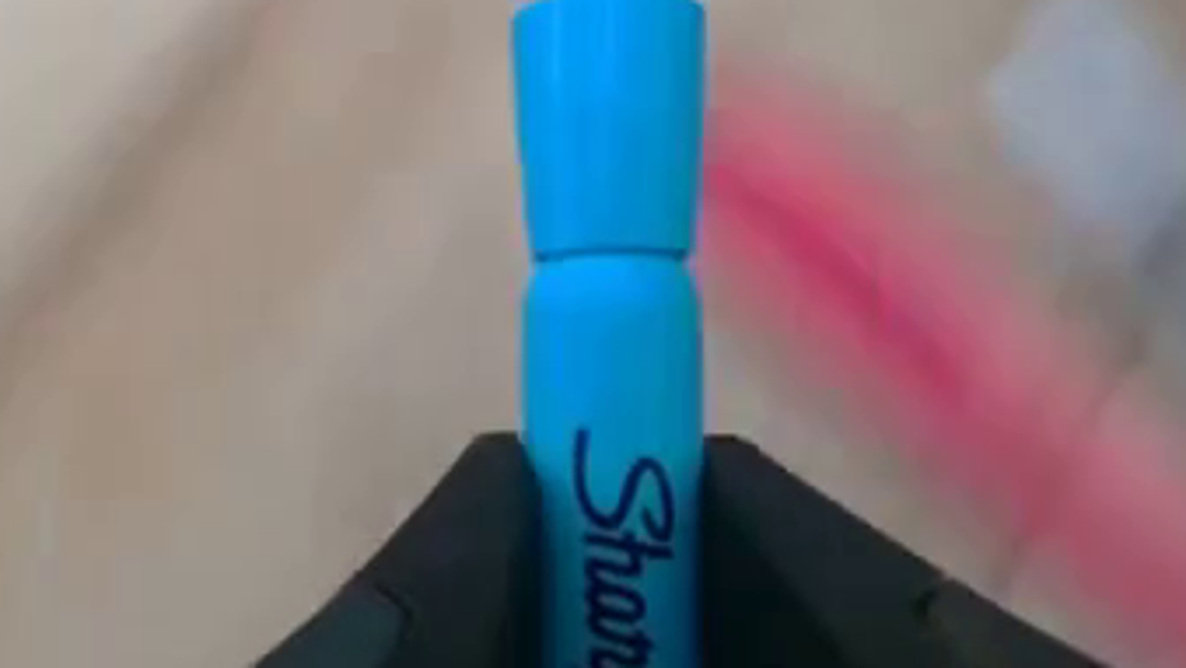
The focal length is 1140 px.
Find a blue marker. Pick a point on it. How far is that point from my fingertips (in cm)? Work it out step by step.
Where the fingertips would meet: pixel (621, 499), depth ≈ 11.0 cm
Blue marker: pixel (603, 33), depth ≈ 9.6 cm
Ahead = object depth − fingertip depth = 9.6 − 11.0 = -1.4 cm
Right of the fingertips ≈ -0.3 cm
Down from the fingertips ≈ -4.2 cm
Straight-line distance = √(ahead² + right² + down²) = √((-1.4)² + (-0.3)² + (-4.2)²) = 4.4 cm
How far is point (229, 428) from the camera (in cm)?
14.4
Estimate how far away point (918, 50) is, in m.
0.152
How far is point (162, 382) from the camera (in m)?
0.147
